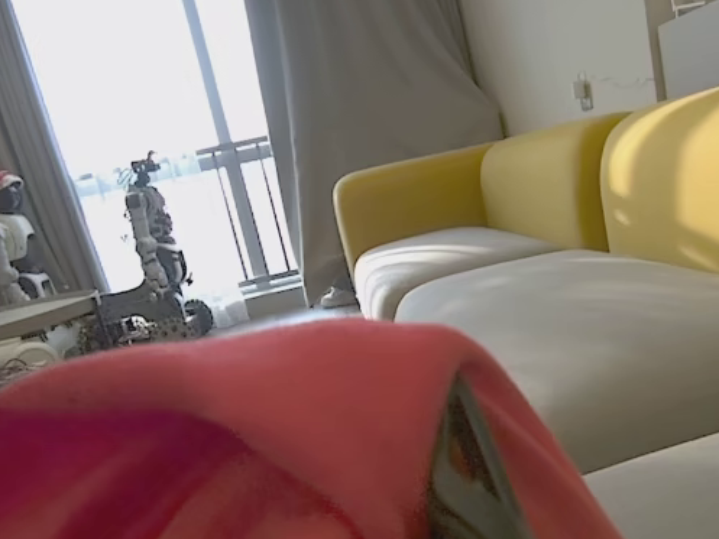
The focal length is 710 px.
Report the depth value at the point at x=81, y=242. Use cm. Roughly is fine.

372 centimeters

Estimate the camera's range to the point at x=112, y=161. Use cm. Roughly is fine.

390 centimeters

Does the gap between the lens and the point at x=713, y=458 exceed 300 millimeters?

Yep

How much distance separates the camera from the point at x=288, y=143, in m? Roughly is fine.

3.73 meters

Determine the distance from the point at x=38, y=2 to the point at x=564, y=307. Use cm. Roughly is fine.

357 centimeters

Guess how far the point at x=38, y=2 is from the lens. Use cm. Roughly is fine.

378 centimeters

